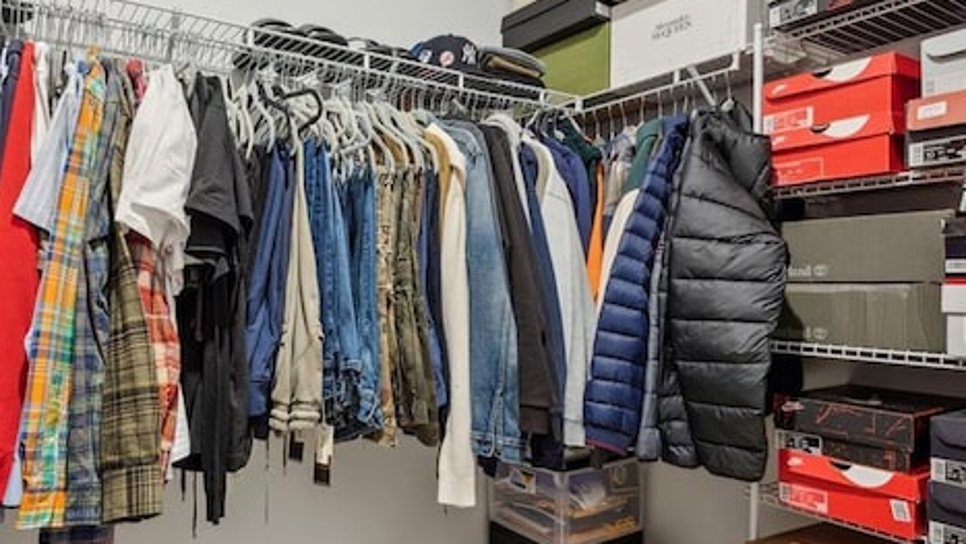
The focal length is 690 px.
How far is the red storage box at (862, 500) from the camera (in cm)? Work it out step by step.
Edges: (776, 483), (924, 507)
Real size ≈ 31.6 cm
Apparent size = √((924 − 776)² + (507 − 483)²) = 150 px
Depth = focal length × real size ÷ apparent size = 690 × 31.6 ÷ 150 = 145.4 cm
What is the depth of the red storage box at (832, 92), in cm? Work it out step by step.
Edges: (763, 96), (919, 90)
Real size ≈ 33.7 cm
Apparent size = √((919 − 763)² + (96 − 90)²) = 156 px
Depth = focal length × real size ÷ apparent size = 690 × 33.7 ÷ 156 = 149.1 cm
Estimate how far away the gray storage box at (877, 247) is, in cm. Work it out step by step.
Edges: (787, 248), (944, 246)
Real size ≈ 33.2 cm
Apparent size = √((944 − 787)² + (248 − 246)²) = 157 px
Depth = focal length × real size ÷ apparent size = 690 × 33.2 ÷ 157 = 145.9 cm
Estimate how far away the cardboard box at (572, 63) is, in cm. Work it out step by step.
Edges: (534, 54), (610, 54)
Real size ≈ 24.1 cm
Apparent size = 610 − 534 = 76 px
Depth = focal length × real size ÷ apparent size = 690 × 24.1 ÷ 76 = 218.8 cm
